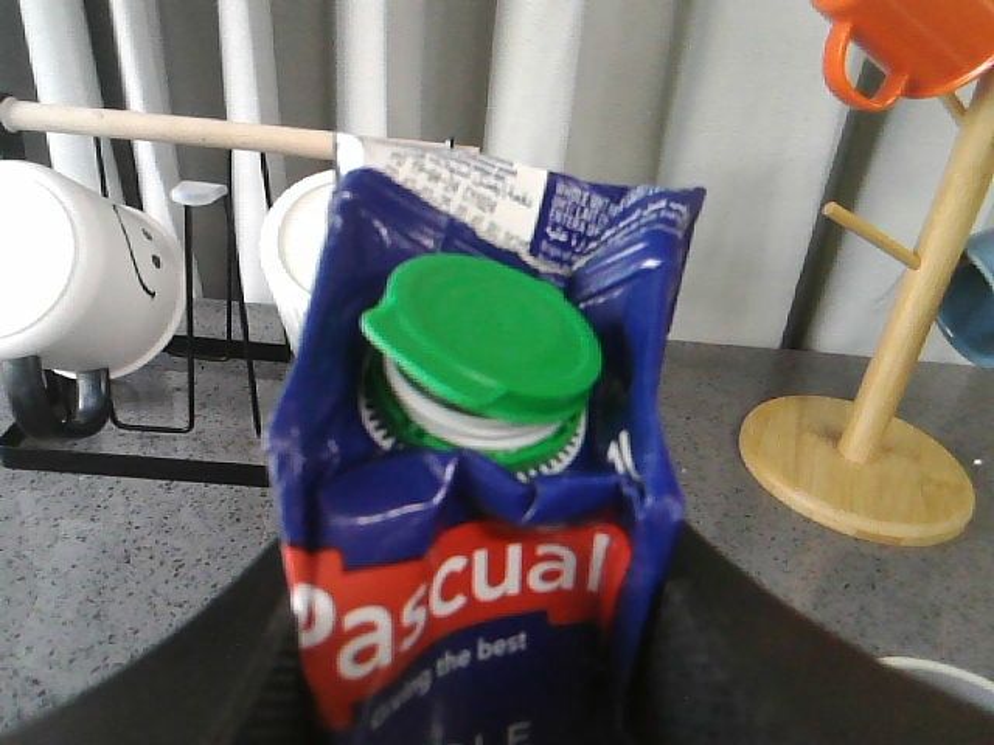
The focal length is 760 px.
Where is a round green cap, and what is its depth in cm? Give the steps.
Location: (485, 334)
Endpoints: (384, 293), (592, 383)
Apparent span = sqrt((592 - 384)**2 + (383 - 293)**2) = 227 px
Actual span ~ 2.5 cm
Depth = focal length * actual span / apparent span = 760 * 2.5 / 227 = 8.4 cm
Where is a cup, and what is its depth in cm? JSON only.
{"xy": [90, 270], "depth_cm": 31.7}
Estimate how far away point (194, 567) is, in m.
0.355
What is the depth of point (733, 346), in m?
0.597
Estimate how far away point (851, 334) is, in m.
0.588
